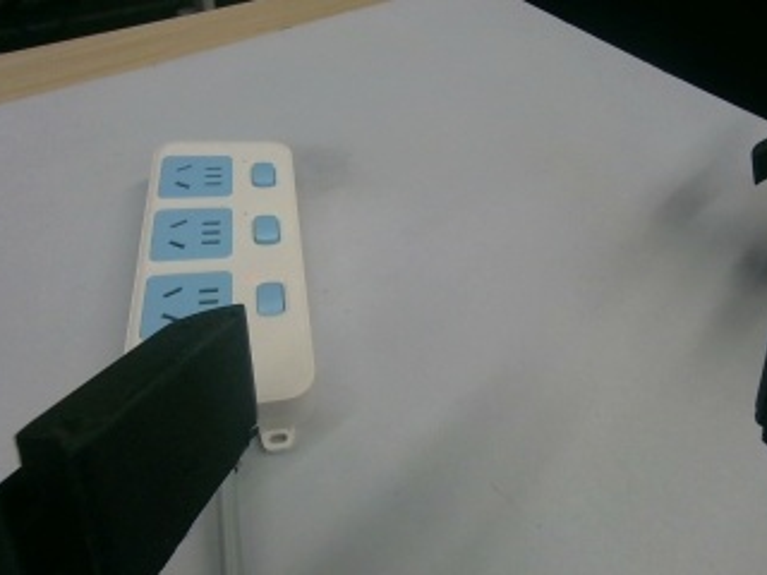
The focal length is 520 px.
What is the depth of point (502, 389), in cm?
25.1
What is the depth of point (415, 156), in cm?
36.0
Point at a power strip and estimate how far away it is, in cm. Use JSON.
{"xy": [219, 259], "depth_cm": 23.3}
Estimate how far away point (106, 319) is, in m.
0.235
